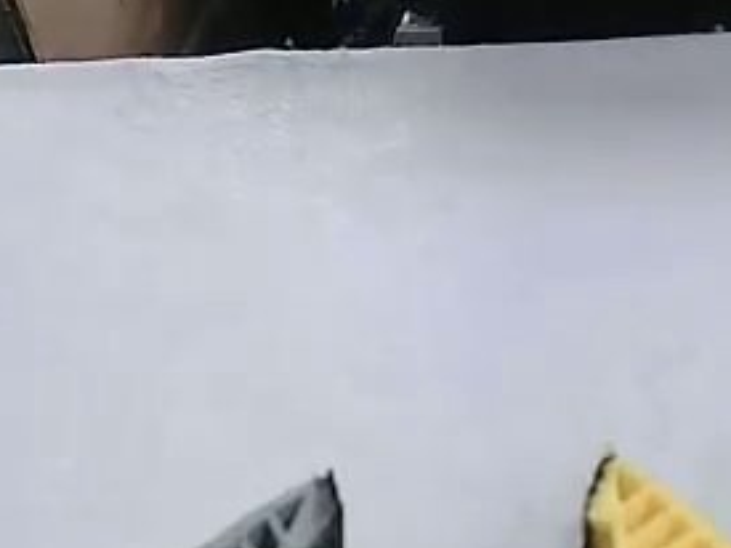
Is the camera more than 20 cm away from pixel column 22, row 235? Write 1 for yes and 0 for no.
1
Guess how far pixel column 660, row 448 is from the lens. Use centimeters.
About 29.2 cm from the camera.
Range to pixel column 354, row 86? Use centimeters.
The depth is 44.3 cm.
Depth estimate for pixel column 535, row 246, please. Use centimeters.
Somewhere near 35.6 cm.
